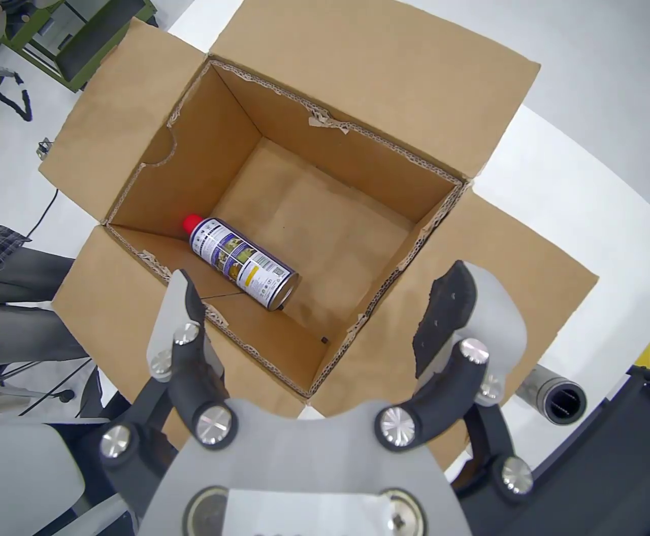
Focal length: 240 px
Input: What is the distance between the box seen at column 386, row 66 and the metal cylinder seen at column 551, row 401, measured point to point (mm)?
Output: Roughly 393 millimetres
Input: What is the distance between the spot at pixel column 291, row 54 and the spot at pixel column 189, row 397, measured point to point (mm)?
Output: Roughly 295 millimetres
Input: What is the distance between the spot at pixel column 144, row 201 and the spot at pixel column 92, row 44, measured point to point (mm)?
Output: Roughly 1586 millimetres
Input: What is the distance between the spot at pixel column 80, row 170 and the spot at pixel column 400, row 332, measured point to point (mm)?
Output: Roughly 390 millimetres
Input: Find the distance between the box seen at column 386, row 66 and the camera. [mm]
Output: Roughly 210 millimetres
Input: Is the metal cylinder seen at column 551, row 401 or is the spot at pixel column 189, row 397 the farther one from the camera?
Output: The metal cylinder seen at column 551, row 401
